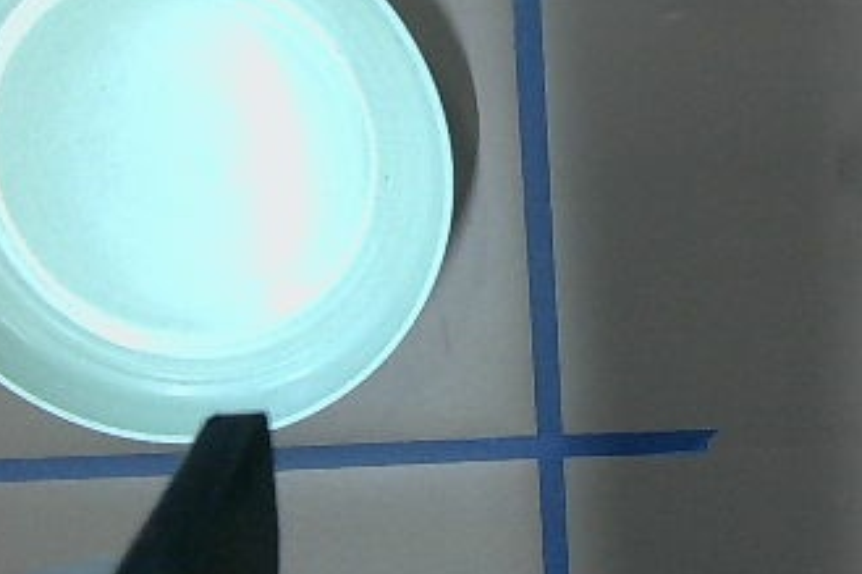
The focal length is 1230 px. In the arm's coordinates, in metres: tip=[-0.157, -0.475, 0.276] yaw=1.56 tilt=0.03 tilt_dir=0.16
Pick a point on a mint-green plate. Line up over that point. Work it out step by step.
Mint-green plate: at (166, 155)
Going straight down, the gripper lands at: (596, 72)
Error right in the image ≈ -0.153 m
Error up in the image ≈ -0.028 m
Image right, in the arm's axes = (cos(yaw), sin(yaw)) = (cos(1.56), sin(1.56)) = (0.011, 1.000)
Image up, in the arm's axes = (-sin(yaw), cos(yaw)) = (-1.000, 0.011)
Move = error right × image right + error up × image up = -0.153 × (0.011, 1.000) + (-0.028) × (-1.000, 0.011) = (0.026, -0.153) m
Goal = tip + move = (-0.157, -0.475) + (0.026, -0.153) = (-0.131, -0.628) m
Length of the move = √(0.026² + (-0.153)²) = 0.155 m
Lined up before the move (within 0.02 m)? 0.155 ≥ 0.02, so no
